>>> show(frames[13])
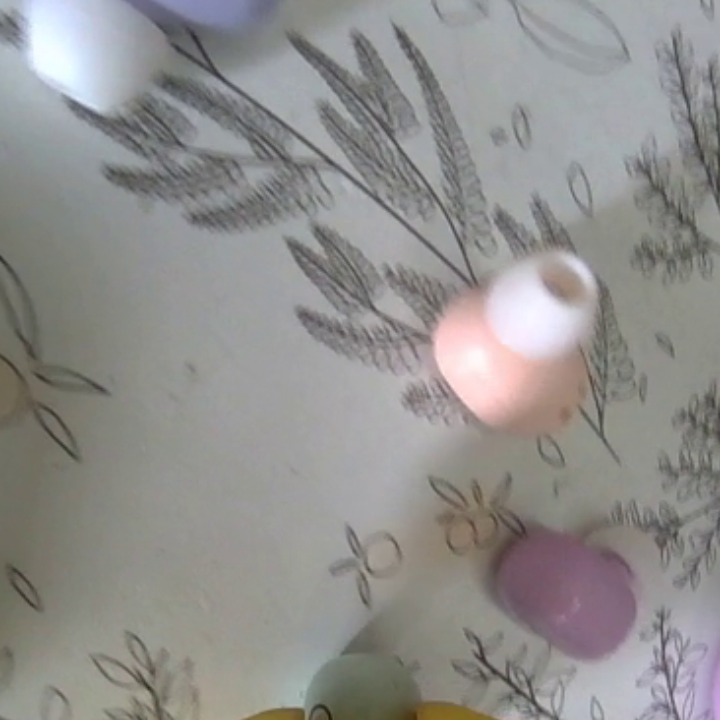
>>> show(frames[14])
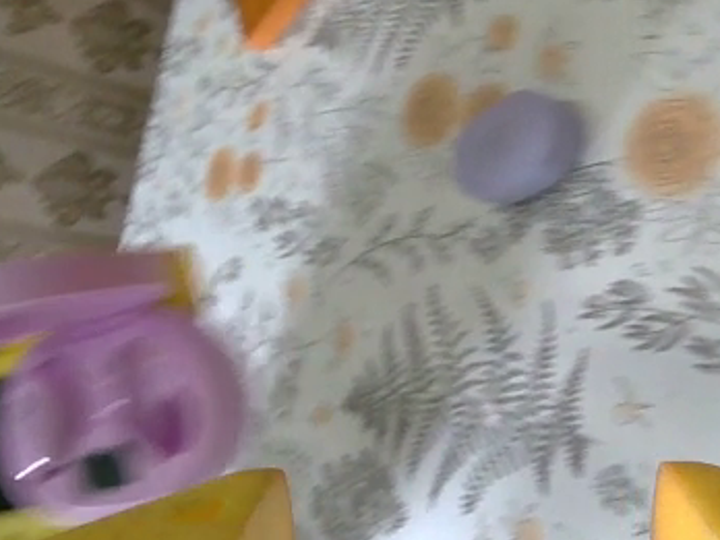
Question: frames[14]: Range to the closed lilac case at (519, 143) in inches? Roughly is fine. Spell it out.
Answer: Thirteen inches.

